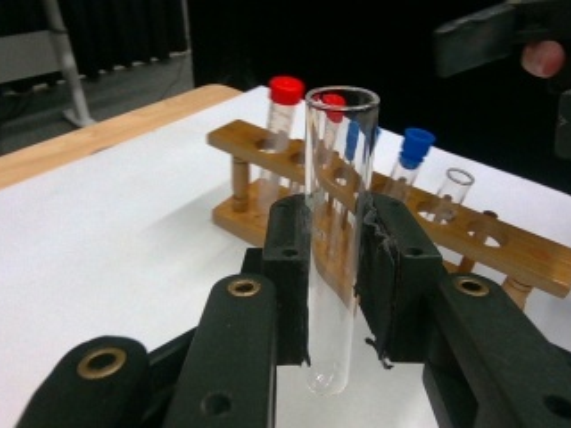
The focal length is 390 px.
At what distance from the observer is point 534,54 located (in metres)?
0.190

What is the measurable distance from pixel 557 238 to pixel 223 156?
339mm

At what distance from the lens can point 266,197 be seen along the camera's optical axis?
30.2 centimetres

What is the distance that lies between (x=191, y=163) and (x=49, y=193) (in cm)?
13.2

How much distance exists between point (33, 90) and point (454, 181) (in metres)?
2.273

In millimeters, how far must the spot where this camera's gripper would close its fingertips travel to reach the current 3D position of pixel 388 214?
26

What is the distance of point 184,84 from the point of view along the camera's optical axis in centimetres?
217.5

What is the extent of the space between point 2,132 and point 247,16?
1.183 m

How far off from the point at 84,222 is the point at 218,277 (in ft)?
0.427

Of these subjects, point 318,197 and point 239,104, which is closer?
point 318,197

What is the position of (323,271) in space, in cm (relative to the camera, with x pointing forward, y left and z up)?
(8.6, -0.9, -1.3)

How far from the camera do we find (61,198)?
13.75 inches

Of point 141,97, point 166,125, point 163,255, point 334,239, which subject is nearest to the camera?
point 334,239

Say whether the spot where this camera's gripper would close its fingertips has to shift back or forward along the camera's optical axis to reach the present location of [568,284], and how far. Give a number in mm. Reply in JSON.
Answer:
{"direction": "forward", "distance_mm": 72}

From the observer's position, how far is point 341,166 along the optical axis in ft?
0.246

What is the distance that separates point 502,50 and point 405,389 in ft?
0.646

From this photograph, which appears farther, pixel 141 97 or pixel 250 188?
pixel 141 97

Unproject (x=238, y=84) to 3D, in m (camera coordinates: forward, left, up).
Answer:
(1.418, 0.172, 0.471)

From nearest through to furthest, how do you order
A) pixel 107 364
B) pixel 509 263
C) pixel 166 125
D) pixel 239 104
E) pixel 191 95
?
pixel 107 364 < pixel 509 263 < pixel 166 125 < pixel 239 104 < pixel 191 95

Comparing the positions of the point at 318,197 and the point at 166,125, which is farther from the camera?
the point at 166,125

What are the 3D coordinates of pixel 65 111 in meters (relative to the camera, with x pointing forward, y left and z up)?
(1.772, 0.994, 0.463)

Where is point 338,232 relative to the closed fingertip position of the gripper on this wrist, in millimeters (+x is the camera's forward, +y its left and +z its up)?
(-31, 2, 4)

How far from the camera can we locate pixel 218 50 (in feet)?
4.600

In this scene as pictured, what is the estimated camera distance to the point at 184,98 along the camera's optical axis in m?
0.580

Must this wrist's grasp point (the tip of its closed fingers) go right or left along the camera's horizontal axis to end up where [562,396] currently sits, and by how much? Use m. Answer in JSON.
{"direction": "right", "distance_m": 0.020}

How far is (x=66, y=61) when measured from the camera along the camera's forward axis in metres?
1.544

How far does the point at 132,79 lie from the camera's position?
7.166 ft
